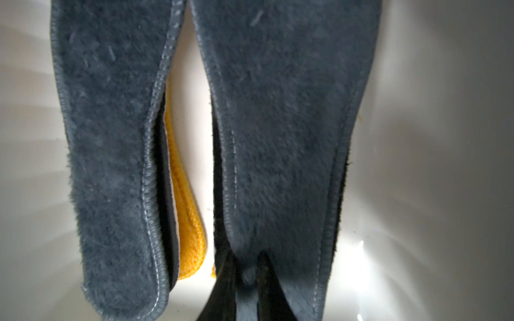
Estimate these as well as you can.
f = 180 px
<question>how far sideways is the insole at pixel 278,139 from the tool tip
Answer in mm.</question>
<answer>11 mm right</answer>
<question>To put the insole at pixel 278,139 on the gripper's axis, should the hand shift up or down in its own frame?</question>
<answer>up</answer>
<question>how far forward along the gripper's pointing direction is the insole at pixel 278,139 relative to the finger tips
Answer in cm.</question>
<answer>0.7 cm</answer>
